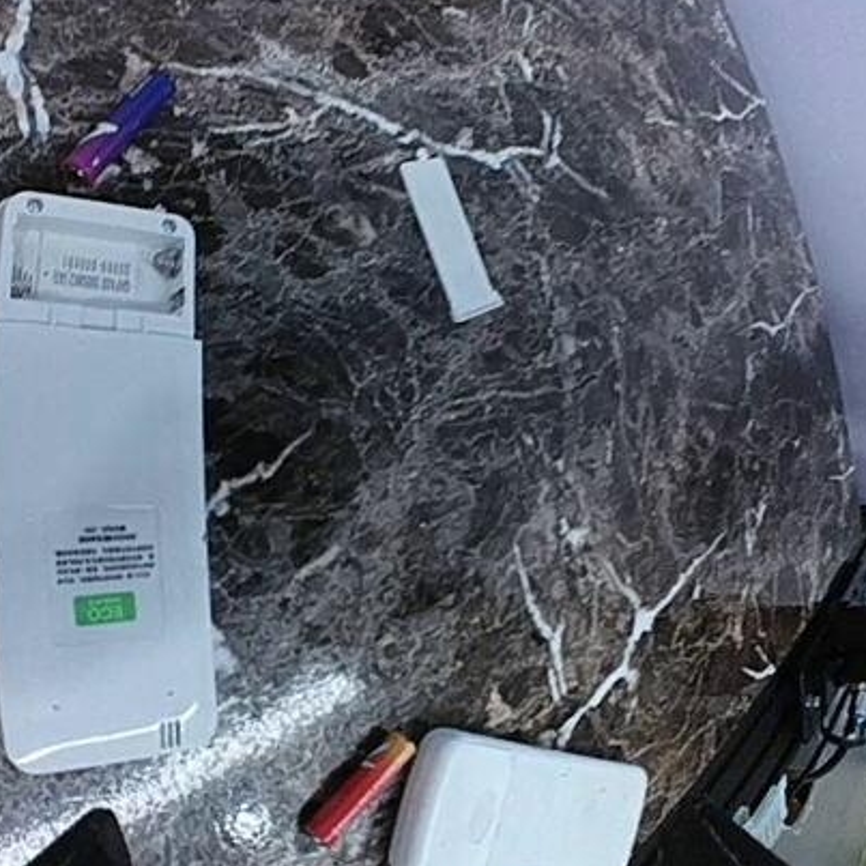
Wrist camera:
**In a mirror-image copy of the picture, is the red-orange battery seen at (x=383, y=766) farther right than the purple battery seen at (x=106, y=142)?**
no

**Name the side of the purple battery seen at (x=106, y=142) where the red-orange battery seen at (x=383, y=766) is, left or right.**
right

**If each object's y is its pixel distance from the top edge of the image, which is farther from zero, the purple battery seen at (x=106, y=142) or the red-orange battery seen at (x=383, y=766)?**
the red-orange battery

